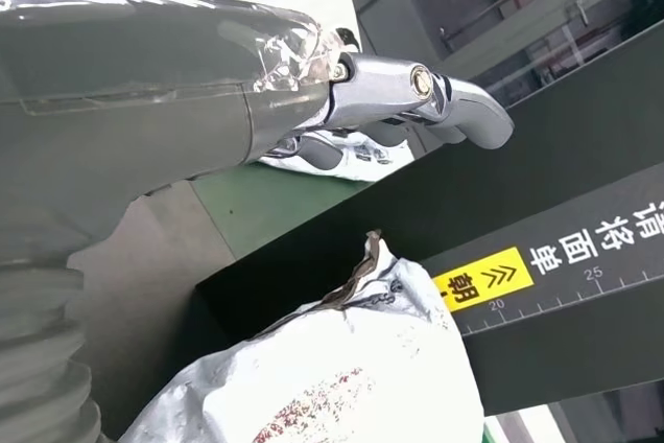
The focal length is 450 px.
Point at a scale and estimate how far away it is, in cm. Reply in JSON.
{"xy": [589, 261], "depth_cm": 18.1}
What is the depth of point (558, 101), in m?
0.17
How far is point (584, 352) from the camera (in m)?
0.19
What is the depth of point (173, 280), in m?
0.27
